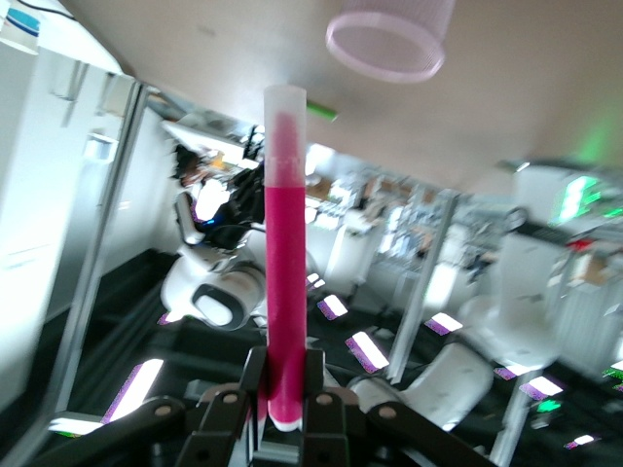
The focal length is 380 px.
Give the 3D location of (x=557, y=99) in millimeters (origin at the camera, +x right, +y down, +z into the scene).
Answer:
(309, -172, 474)

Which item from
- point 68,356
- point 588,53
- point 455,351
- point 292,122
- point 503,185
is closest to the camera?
point 292,122

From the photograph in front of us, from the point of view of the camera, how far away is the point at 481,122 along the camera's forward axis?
63.2 centimetres

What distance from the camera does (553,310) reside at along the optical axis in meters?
0.72

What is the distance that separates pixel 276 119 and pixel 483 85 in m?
0.46

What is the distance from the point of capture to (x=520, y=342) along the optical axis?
0.70 meters

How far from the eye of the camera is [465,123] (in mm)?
659

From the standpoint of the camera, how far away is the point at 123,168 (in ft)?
3.95

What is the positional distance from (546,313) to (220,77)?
0.84 m

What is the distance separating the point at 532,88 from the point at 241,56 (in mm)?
474

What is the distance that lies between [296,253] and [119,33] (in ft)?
2.72

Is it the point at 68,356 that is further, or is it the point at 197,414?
the point at 68,356

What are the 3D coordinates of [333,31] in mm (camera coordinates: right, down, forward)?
(14, -148, 272)

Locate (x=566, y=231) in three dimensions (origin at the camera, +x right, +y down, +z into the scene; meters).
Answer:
(0.477, -0.007, 0.706)

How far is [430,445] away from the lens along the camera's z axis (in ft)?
0.32

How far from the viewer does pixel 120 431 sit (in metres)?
0.10

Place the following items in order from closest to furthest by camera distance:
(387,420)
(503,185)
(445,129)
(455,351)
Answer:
1. (387,420)
2. (445,129)
3. (455,351)
4. (503,185)

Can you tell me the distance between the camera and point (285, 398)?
0.467 ft

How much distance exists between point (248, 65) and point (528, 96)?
1.581ft

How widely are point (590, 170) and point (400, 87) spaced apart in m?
0.41

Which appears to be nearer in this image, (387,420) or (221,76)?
(387,420)

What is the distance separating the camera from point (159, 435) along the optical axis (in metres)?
0.10

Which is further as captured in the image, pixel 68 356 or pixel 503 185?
pixel 68 356
